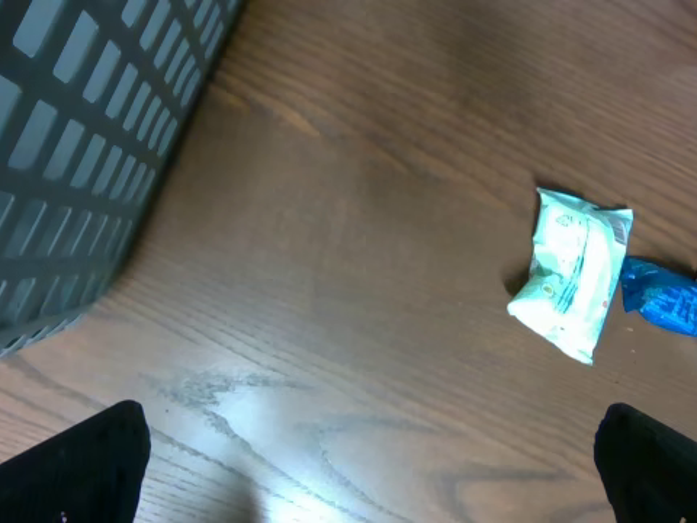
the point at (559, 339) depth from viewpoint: 0.349 m.
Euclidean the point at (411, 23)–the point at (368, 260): 0.192 m.
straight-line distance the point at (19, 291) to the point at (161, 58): 0.140 m.
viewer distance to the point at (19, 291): 0.225 m.
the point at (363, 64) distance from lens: 0.370 m.
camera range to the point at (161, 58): 0.262 m.
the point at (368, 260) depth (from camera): 0.368 m.
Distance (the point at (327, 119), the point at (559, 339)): 0.245 m.
